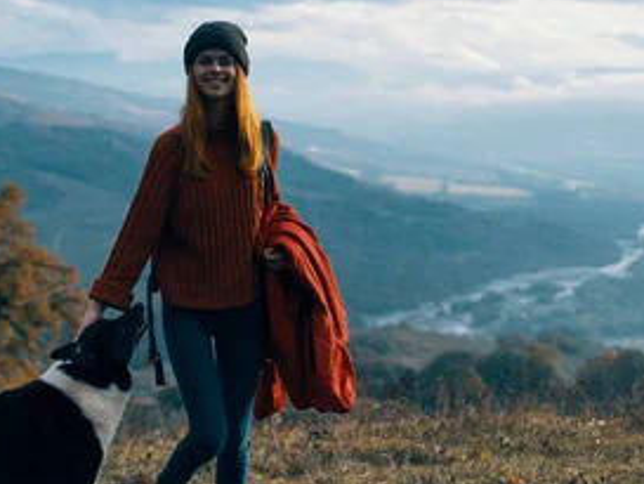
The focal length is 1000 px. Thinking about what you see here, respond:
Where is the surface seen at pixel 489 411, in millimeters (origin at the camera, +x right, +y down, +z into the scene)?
(1446, 1476, 8701)

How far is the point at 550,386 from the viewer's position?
10.8 m

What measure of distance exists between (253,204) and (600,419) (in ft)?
17.6

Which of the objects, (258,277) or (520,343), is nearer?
(258,277)

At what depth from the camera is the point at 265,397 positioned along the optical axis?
16.1 feet

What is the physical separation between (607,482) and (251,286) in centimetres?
316

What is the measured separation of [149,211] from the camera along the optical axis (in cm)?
442

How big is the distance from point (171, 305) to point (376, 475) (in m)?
2.87

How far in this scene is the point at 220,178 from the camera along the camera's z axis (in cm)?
449

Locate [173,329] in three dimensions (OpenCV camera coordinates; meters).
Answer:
(-0.67, 0.40, 4.47)

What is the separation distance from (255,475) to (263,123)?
9.88ft

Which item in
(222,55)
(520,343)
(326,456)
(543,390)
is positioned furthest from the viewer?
(520,343)

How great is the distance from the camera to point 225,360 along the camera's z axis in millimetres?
4654

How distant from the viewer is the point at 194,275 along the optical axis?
177 inches

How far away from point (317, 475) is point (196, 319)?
2569 mm

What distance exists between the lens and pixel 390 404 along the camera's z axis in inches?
371

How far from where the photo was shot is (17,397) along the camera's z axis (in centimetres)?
430

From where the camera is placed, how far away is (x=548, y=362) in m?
37.7

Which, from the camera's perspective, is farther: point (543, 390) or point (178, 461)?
point (543, 390)

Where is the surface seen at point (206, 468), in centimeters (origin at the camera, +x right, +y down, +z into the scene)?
(-84, 165, 717)

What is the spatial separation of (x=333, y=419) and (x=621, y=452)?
2.73 meters

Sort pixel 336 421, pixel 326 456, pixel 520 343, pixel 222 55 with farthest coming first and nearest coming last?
pixel 520 343
pixel 336 421
pixel 326 456
pixel 222 55
